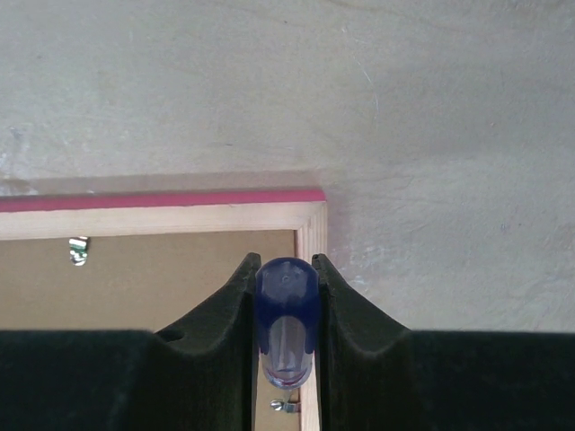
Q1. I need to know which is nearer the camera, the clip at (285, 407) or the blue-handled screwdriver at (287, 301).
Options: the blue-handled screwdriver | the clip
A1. the blue-handled screwdriver

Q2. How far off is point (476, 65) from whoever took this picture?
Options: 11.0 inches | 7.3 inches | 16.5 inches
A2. 7.3 inches

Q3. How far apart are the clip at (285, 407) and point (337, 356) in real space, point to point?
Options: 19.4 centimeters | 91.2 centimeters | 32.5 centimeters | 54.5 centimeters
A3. 19.4 centimeters

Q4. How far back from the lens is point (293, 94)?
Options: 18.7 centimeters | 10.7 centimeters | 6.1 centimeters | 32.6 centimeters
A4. 18.7 centimeters

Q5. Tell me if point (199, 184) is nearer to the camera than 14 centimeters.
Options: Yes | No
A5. No

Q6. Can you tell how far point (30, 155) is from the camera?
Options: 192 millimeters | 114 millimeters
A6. 192 millimeters

